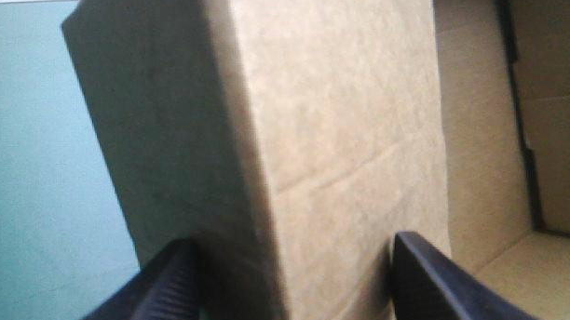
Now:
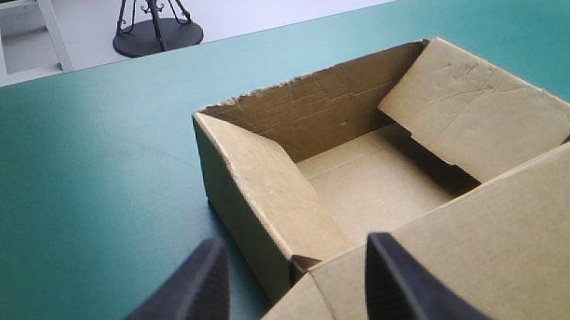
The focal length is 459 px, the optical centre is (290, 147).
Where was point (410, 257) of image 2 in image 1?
on the gripper
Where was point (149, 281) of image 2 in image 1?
out of view
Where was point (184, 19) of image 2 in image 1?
out of view
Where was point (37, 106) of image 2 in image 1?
out of view
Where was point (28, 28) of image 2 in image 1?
out of view
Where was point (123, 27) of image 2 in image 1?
out of view
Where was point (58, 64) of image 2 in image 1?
out of view
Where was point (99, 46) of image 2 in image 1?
out of view
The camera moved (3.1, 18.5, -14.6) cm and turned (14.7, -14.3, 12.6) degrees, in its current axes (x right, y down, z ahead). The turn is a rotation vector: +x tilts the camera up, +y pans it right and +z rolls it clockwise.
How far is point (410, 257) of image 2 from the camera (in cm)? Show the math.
In image 1: it moves with the camera, so can't triangulate
Estimated depth ≈ 9.8 cm
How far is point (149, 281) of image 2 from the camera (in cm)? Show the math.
In image 1: out of view, so can't triangulate
Estimated depth ≈ 38.4 cm
